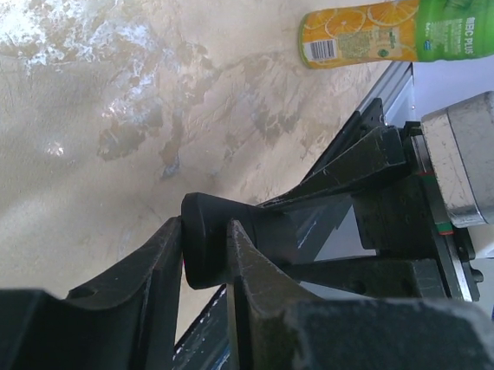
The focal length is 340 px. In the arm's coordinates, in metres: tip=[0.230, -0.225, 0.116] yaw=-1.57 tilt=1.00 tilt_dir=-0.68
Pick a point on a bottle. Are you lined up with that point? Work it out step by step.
Bottle: at (446, 24)
Going straight down, the gripper lands at: (203, 224)
Gap right in the image ≈ 0.249 m
Gap up in the image ≈ 0.129 m
Image right, in the arm's axes = (cos(yaw), sin(yaw)) = (cos(-1.57), sin(-1.57)) = (0.001, -1.000)
Image up, in the arm's axes = (-sin(yaw), cos(yaw)) = (1.000, 0.001)
Move = gap right × image right + gap up × image up = 0.249 × (0.001, -1.000) + 0.129 × (1.000, 0.001) = (0.129, -0.249) m
Goal = tip + move = (0.230, -0.225) + (0.129, -0.249) = (0.359, -0.474) m
Distance to move = √(0.129² + (-0.249)²) = 0.280 m
Lined up (within 0.02 m)? 0.280 ≥ 0.02, so no
